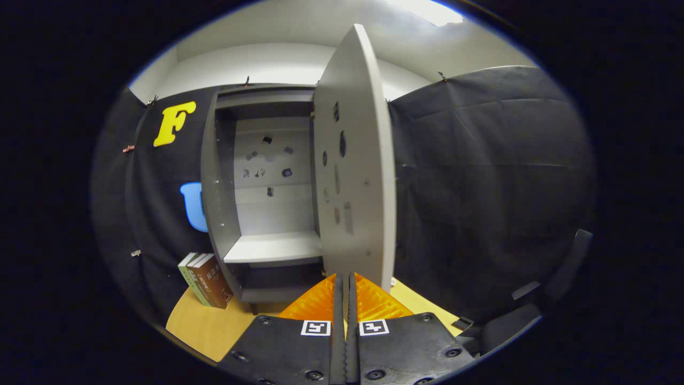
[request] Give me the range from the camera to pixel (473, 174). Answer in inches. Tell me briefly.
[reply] Depth: 29.8 inches.
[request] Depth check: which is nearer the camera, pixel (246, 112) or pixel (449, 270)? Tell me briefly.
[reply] Should be pixel (246, 112).
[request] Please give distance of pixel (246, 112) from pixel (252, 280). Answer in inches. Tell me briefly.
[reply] I get 30.1 inches.
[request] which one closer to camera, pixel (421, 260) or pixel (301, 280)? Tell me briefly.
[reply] I'd say pixel (301, 280).
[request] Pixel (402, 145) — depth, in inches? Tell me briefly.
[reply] The camera is 44.8 inches from pixel (402, 145).
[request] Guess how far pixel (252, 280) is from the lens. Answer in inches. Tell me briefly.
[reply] The depth is 22.4 inches.
